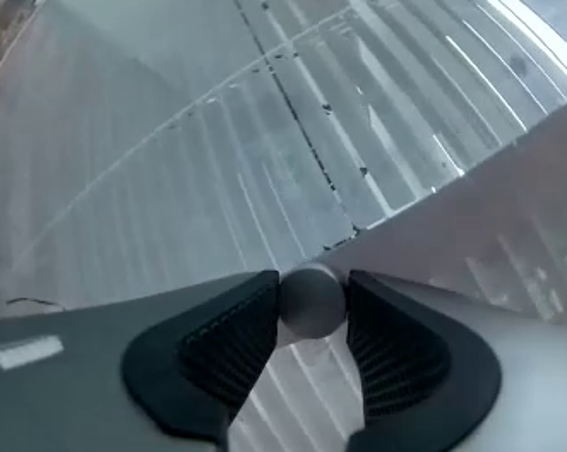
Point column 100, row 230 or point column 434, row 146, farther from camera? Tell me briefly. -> point column 100, row 230
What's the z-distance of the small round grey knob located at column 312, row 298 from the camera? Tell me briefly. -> The depth is 106 millimeters.
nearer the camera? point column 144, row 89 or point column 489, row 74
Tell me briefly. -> The nearer one is point column 489, row 74.
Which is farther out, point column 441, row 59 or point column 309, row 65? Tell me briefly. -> Probably point column 309, row 65.
